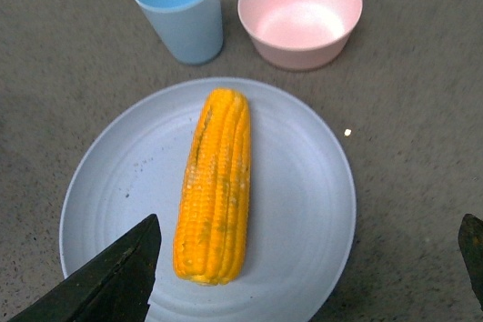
1. Which of the gripper's sides, right or left, faces the corn from the wrist camera's view?
left
2. If the wrist camera were remounted upside down, on which side of the gripper would the corn show up in its photos, left or right?
right
